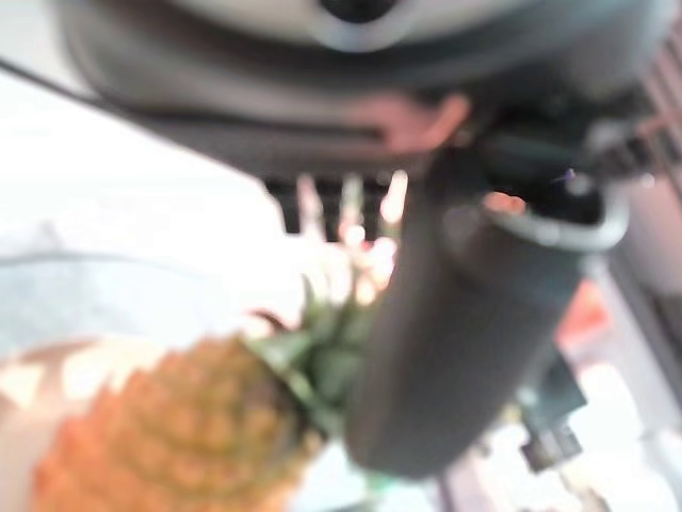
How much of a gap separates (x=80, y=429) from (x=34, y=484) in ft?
0.073

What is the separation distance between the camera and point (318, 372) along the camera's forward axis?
11.5 centimetres

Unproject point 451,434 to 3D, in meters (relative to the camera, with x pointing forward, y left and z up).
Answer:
(0.071, -0.021, -0.036)

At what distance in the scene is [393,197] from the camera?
0.418 feet

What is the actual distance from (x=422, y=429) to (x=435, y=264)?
43mm

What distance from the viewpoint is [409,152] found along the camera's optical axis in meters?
0.061

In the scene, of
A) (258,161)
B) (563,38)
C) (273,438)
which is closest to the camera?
(563,38)

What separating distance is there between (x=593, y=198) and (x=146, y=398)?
0.144m

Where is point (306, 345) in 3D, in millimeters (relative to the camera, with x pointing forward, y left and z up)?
(118, 18, -28)

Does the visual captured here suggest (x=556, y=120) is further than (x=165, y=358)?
No

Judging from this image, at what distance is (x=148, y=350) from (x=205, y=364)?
6.6 centimetres

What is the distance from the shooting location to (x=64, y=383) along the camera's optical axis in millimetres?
131

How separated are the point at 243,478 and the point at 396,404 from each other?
0.073 metres

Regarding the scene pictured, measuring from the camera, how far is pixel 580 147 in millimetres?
51

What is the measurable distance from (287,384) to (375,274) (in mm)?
54

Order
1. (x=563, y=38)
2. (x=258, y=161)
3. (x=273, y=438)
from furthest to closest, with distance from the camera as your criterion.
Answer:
(x=273, y=438) > (x=258, y=161) > (x=563, y=38)

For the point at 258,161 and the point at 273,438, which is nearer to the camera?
the point at 258,161

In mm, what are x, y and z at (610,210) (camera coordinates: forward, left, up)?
(47, -37, 8)

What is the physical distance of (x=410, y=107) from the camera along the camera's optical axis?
0.049m

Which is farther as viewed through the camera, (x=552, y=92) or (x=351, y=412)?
(x=351, y=412)

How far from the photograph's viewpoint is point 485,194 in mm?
48

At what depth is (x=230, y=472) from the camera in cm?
10.7

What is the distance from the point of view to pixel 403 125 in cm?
5.3
